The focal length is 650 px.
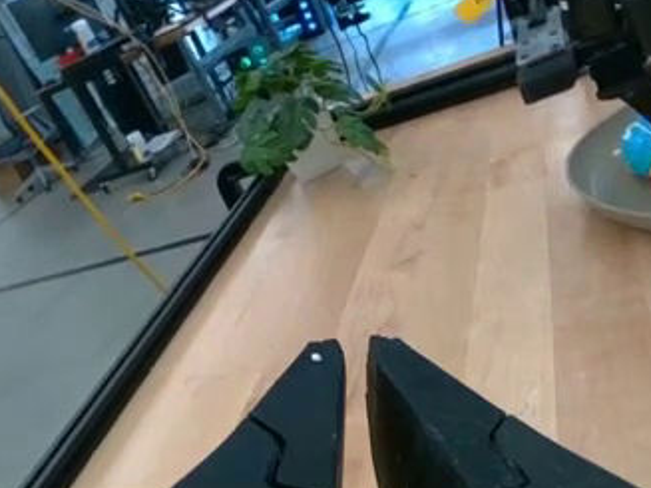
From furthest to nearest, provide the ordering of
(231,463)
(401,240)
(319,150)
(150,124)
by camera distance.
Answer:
(150,124) > (319,150) > (401,240) > (231,463)

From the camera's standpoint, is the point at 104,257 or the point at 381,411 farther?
the point at 104,257

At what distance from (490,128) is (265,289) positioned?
27.6 centimetres

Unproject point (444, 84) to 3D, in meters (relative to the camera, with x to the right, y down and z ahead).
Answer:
(0.140, -0.189, 0.775)

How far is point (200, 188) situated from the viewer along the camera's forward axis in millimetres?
3820

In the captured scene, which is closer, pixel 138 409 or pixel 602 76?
pixel 602 76

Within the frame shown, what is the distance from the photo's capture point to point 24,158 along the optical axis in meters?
5.285

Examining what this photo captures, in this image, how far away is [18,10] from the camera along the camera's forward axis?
14.781 ft

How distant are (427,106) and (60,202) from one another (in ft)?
15.130

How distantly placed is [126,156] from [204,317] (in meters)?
4.354

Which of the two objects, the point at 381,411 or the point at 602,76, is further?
the point at 602,76

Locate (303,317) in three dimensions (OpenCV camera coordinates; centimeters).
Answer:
(-1.7, 5.5, 48.2)

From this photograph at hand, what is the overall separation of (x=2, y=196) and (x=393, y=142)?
5383mm

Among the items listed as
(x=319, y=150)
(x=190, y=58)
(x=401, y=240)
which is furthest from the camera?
(x=190, y=58)

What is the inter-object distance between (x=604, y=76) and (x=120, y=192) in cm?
449.0

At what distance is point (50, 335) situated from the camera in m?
2.844

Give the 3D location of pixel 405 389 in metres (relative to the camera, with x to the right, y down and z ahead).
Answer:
(0.010, 0.019, 0.084)

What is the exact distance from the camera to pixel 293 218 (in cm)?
65.3

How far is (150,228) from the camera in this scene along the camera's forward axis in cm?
357.5

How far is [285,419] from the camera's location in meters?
0.074

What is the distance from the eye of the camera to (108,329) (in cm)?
265.3

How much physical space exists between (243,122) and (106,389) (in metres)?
0.343

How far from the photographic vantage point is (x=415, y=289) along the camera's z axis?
452 millimetres
